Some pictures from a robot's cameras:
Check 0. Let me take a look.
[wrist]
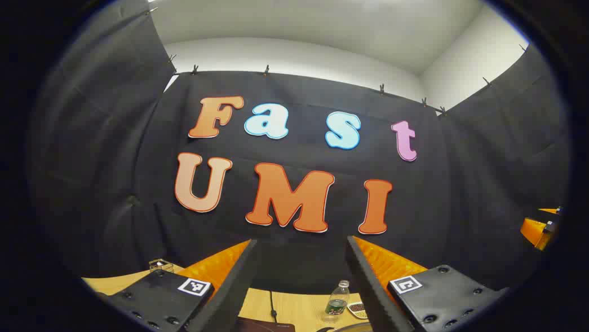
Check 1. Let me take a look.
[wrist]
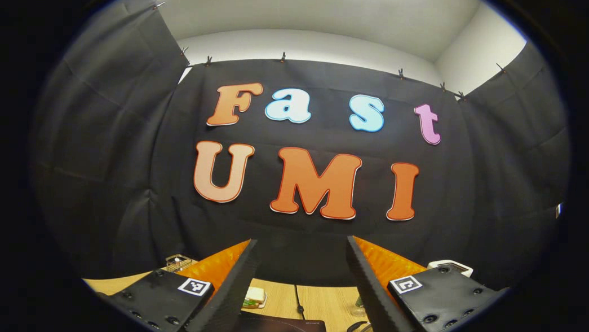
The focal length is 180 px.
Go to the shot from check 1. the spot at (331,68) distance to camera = 0.909 m
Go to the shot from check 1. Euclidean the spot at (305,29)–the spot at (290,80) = 1.825 m
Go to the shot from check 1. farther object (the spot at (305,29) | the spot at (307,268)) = the spot at (305,29)
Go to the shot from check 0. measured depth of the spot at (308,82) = 0.997 m
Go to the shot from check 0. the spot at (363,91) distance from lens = 0.990 m
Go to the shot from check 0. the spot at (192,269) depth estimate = 0.080 m
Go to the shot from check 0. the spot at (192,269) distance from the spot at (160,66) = 1.494 m
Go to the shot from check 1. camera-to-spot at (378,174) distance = 0.701 m
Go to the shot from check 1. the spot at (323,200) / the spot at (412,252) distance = 0.522 m
